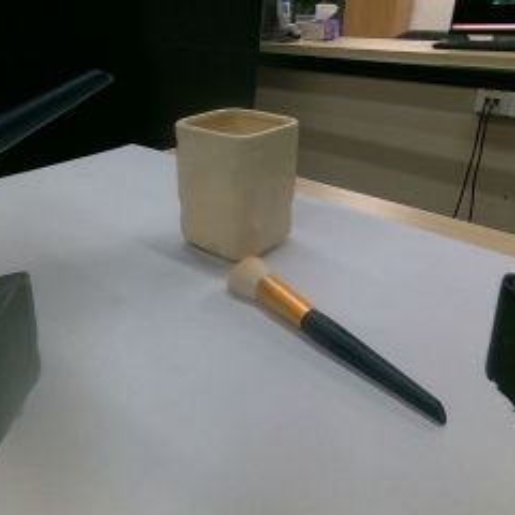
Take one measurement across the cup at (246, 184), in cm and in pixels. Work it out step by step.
Actual span ≈ 9.4 cm
Opposite edges: (179, 184), (292, 184)
Apparent span = 292 − 179 = 113 px
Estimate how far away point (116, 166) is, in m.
0.631
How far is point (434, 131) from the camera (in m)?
1.423
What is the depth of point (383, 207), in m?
0.552
